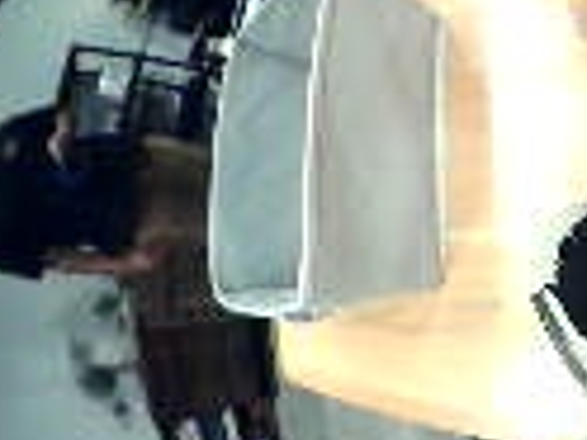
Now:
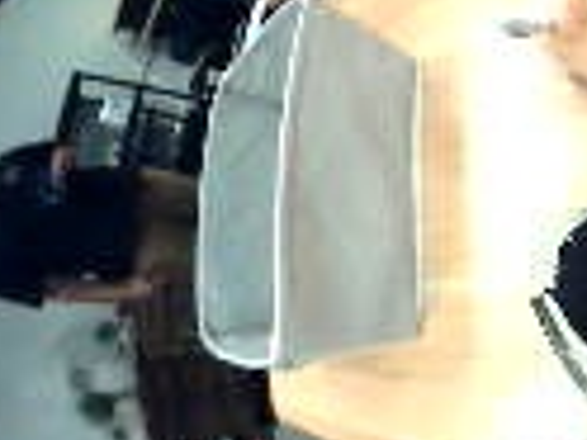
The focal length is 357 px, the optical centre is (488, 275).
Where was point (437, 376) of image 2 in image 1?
[456, 329]
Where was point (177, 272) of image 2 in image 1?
[177, 243]
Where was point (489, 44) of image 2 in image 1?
[511, 5]
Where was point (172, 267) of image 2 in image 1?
[172, 239]
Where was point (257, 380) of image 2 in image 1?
[258, 354]
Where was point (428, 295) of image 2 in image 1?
[449, 246]
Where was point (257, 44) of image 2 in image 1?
[275, 1]
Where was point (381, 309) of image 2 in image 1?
[403, 260]
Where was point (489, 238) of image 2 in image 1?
[513, 192]
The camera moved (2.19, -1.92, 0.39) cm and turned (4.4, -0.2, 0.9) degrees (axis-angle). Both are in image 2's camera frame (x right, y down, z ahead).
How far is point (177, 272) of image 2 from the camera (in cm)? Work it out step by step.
Same point in image 1: (177, 243)
Lens distortion: too large to triangulate
Depth ≈ 118.5 cm
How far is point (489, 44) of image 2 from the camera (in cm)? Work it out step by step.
Same point in image 1: (511, 5)
Lens distortion: too large to triangulate
Depth ≈ 33.4 cm
